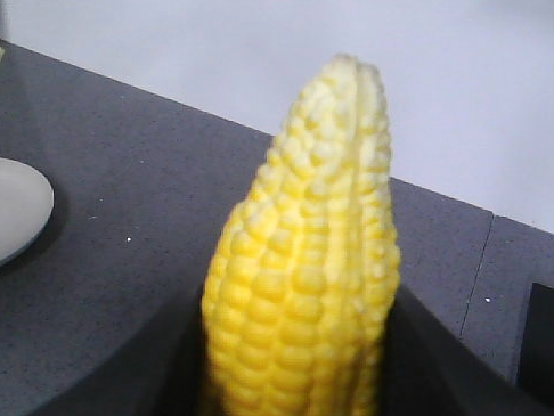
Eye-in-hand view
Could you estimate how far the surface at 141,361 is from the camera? Estimated at 8.5 cm.
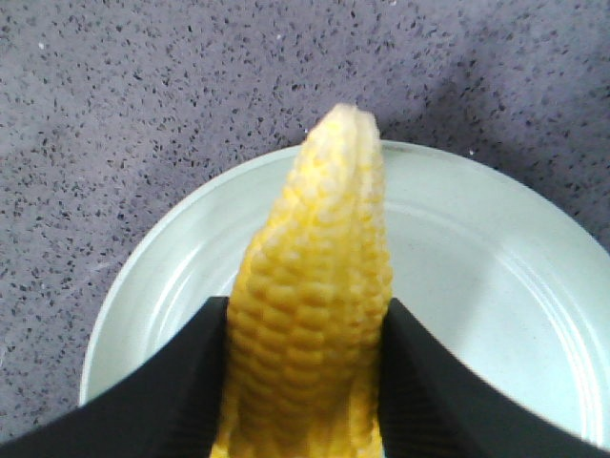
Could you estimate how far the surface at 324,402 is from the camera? Estimated at 10.3 cm.
